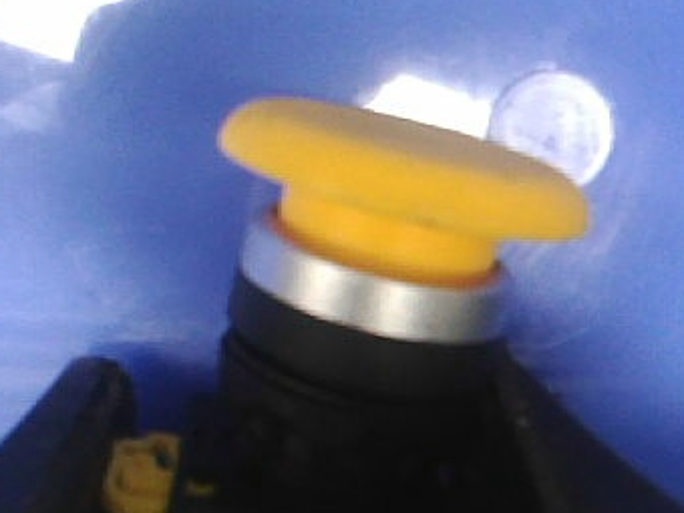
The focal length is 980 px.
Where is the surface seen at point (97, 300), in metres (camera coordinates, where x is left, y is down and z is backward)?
(0.032, 0.006, -0.128)

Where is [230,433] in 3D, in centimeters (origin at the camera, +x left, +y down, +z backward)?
(1.2, 1.9, -10.8)

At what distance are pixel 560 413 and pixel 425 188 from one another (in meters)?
0.029

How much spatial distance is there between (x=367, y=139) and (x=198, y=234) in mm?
34

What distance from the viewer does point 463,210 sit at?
0.329ft

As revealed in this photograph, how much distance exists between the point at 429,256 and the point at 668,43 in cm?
4.7

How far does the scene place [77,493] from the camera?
0.312ft

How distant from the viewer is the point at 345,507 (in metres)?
0.108

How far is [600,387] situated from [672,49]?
4.5 cm

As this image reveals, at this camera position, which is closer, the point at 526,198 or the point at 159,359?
the point at 526,198

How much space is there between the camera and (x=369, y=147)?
0.331ft

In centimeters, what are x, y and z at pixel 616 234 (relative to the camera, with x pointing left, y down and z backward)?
(-3.6, -0.3, -13.1)

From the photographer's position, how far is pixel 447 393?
0.108m

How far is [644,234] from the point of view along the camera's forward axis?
131 millimetres

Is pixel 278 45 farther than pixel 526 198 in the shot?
Yes

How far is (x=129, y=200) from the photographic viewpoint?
0.126m

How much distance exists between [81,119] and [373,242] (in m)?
0.044

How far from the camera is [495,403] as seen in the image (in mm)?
111

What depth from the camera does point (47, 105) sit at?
0.123 metres

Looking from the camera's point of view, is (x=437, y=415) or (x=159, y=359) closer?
(x=437, y=415)

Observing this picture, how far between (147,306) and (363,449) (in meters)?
0.038
